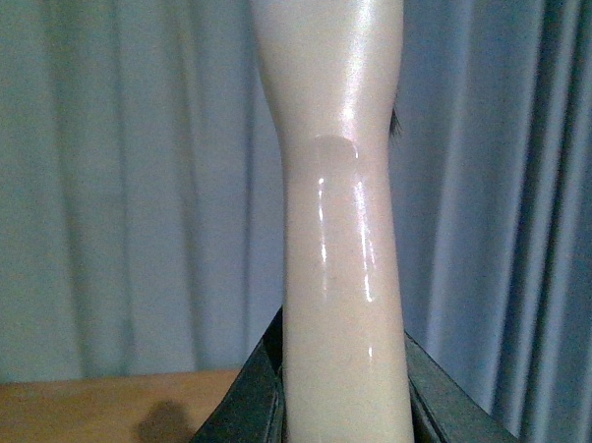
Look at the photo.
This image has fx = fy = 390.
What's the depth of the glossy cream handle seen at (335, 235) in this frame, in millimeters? Approximately 75 mm
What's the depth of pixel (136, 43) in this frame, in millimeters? Approximately 565 mm
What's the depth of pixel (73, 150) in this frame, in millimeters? Approximately 578 mm
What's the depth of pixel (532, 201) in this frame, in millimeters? Approximately 701 mm
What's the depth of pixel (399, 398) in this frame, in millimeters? Approximately 68 mm
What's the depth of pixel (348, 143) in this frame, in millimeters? Approximately 81 mm
